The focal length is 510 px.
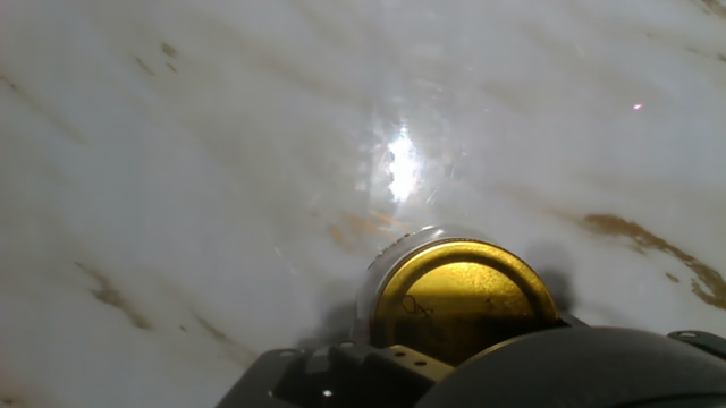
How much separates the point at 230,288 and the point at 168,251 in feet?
0.137

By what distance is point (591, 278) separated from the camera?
0.292 meters

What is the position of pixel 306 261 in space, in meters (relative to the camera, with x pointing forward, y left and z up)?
(0.293, 0.036, -0.032)

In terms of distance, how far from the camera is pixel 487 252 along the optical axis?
178mm

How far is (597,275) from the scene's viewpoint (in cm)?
29.2

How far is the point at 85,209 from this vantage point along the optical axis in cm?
29.6

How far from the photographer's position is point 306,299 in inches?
11.50

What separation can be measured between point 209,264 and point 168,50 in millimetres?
127

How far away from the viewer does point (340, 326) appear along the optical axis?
0.955 ft

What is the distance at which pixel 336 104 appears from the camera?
0.974ft

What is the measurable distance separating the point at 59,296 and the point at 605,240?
31.2 centimetres

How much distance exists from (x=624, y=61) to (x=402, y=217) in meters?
0.156

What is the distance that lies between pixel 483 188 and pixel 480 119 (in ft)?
0.131

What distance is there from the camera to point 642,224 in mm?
292

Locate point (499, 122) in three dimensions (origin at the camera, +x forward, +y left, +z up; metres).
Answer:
(0.295, -0.074, 0.048)

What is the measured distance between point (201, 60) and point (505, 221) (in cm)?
19.9

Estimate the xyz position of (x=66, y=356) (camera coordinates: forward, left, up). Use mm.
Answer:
(292, 172, -85)

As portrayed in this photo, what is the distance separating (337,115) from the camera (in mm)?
297
